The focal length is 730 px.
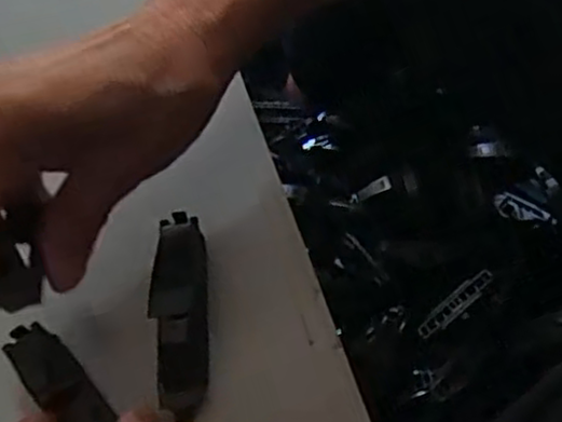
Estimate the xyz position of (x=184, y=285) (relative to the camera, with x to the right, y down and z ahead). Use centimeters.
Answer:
(-3.7, 2.9, 32.1)

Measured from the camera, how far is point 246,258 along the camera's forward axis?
32.8 cm

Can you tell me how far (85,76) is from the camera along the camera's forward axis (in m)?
0.253

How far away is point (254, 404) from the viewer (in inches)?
12.11

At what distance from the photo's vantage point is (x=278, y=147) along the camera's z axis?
724 mm

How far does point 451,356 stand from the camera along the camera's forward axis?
1.883 feet

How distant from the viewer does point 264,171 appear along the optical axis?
1.101 ft

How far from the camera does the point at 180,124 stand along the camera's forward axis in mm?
272

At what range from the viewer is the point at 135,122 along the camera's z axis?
0.264 metres

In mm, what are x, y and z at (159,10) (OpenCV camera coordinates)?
(-45, -77, 279)

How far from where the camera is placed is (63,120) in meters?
0.253

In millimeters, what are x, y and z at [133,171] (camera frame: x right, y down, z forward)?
(-51, -16, 274)
